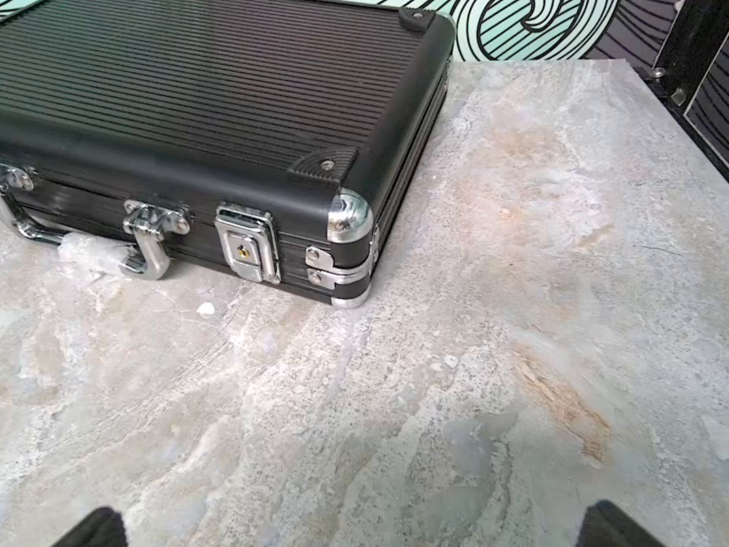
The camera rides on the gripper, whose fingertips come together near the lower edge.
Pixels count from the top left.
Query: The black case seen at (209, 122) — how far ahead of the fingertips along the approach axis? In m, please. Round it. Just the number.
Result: 0.18
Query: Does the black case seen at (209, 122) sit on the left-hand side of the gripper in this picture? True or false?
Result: True.
